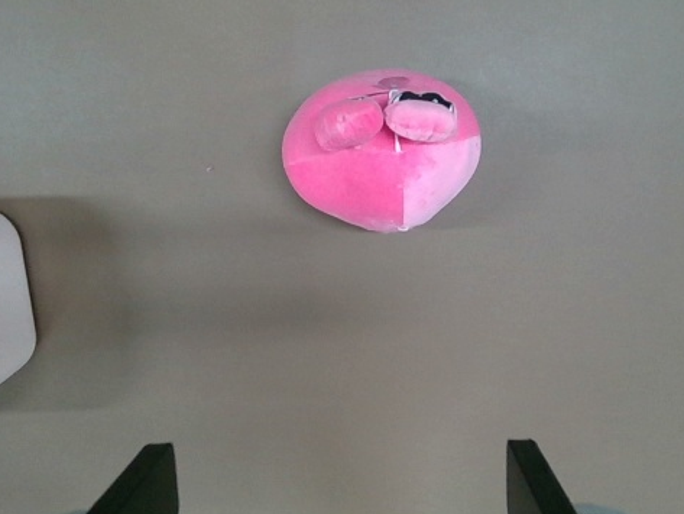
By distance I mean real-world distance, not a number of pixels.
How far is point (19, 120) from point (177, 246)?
216mm

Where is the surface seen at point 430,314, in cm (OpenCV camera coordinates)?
(10.1, 6.6, 63.5)

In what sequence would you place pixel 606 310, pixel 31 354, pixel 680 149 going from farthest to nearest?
pixel 31 354 > pixel 606 310 > pixel 680 149

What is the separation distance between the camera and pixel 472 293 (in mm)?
625

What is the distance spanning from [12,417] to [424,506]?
0.518 m

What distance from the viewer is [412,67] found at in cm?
57.7

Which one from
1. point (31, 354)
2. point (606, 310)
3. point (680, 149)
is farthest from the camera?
point (31, 354)

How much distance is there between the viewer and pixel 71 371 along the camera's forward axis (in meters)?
0.690

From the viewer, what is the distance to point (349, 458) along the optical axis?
685 millimetres

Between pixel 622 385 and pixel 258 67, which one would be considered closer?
pixel 258 67

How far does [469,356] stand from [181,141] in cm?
40.3

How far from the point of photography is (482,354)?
640mm

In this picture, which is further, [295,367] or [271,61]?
[295,367]

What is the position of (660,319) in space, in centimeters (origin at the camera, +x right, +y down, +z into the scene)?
(36.2, 7.1, 61.2)

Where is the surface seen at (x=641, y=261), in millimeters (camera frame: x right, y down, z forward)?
(333, 5, 600)

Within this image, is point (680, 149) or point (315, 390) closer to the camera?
point (680, 149)

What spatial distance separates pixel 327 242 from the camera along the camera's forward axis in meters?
0.627

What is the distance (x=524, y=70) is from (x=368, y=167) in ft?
0.761

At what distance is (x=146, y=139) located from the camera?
62.0 cm

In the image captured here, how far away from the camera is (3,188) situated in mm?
646

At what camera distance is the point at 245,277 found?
64.5cm

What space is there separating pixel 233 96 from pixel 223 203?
116 millimetres

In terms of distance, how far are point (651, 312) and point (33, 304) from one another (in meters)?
0.711
